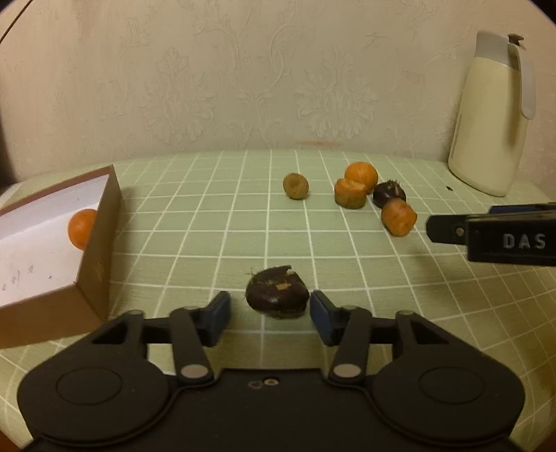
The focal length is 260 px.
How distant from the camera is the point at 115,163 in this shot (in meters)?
0.379

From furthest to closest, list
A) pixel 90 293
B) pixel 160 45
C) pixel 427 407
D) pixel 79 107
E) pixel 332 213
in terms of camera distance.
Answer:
1. pixel 79 107
2. pixel 160 45
3. pixel 332 213
4. pixel 90 293
5. pixel 427 407

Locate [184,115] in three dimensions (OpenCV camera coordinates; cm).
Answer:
(-14.8, -20.2, 38.5)

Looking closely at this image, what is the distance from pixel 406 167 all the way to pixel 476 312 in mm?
273

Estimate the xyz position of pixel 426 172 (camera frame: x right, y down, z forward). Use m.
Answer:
(0.243, -0.099, 0.350)

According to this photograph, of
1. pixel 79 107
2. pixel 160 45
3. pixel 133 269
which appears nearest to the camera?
pixel 133 269

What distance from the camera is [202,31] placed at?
0.297 meters

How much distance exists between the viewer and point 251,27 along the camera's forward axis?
29.8 cm

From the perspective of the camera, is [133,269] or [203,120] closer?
[133,269]

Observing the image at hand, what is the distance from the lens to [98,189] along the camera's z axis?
27.4 cm

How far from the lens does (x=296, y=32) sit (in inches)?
11.94

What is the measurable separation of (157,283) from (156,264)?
2.4cm

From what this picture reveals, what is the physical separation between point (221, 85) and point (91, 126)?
0.894 feet

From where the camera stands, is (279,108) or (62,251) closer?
(62,251)

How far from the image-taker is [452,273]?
0.186 metres

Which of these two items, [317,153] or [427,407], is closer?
[427,407]

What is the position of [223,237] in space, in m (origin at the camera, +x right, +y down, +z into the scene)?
(-0.044, 0.002, 0.229)

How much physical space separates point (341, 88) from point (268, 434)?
17.10 inches

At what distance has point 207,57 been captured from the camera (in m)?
0.327

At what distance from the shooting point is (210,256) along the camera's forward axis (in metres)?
0.211

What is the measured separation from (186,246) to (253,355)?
119 millimetres

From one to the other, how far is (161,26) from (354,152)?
38.6 centimetres

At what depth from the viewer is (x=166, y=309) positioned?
166 mm
